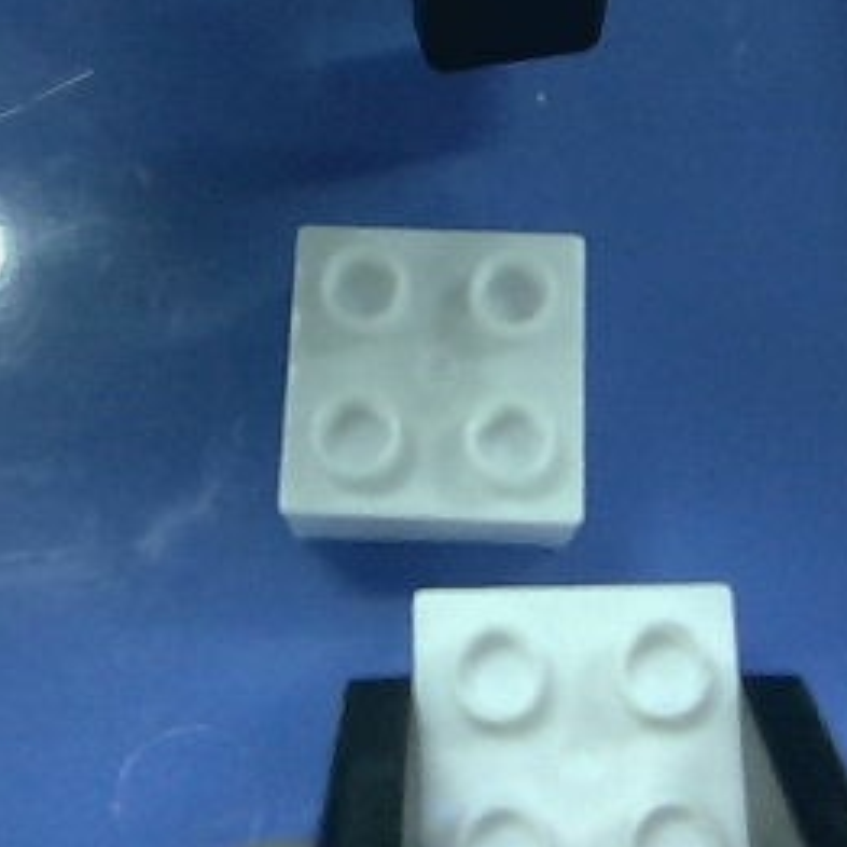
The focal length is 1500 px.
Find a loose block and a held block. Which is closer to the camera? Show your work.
Loose block: pixel (434, 383), depth ≈ 16.3 cm
Held block: pixel (580, 754), depth ≈ 14.2 cm
Compare the depths: 14.2 < 16.3
Closer: held block
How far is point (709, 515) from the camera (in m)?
0.177
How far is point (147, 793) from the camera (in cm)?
16.6
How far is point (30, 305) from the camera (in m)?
0.185
